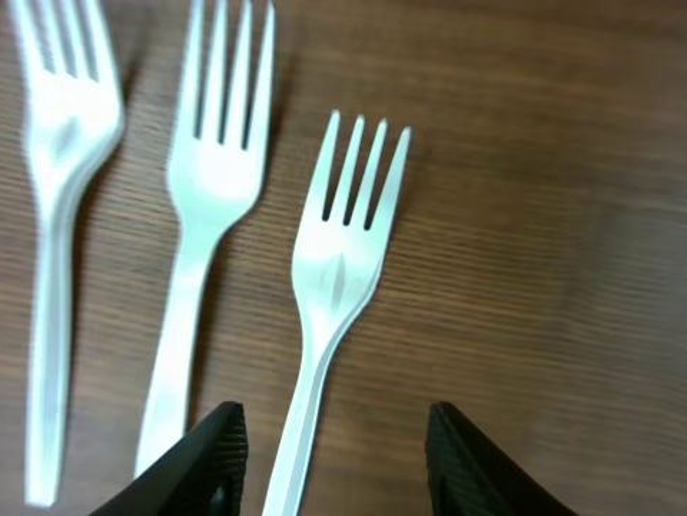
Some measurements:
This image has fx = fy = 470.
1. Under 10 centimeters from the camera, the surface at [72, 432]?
no
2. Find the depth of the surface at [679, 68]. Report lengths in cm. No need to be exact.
13
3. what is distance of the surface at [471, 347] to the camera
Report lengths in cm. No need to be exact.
15
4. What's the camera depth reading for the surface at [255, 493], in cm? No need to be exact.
15
